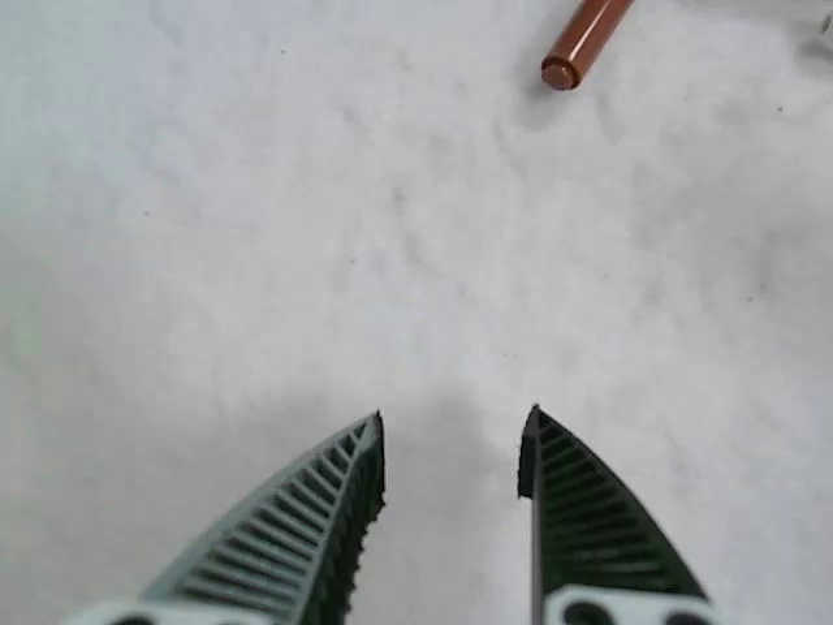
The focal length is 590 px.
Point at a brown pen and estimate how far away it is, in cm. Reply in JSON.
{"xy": [583, 38], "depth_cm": 15.2}
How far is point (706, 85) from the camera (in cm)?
16.1
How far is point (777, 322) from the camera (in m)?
0.15
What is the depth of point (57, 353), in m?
0.15
